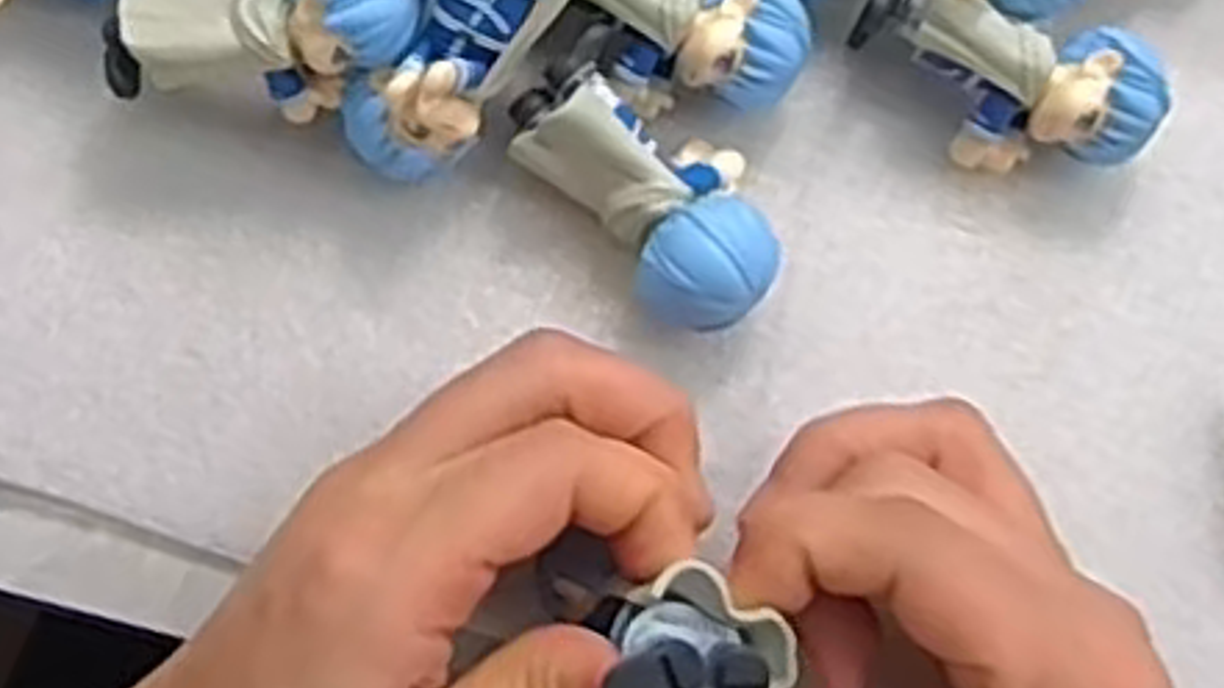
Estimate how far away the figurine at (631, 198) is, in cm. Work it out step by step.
Opposite edges: (547, 77), (752, 315)
Real span ≈ 6.4 cm
Apparent span = √((752 − 547)² + (315 − 77)²) = 314 px
Focal length ≈ 1550 px
Distance = focal length × real span / apparent span = 1550 × 6.4 / 314 = 31.6 cm
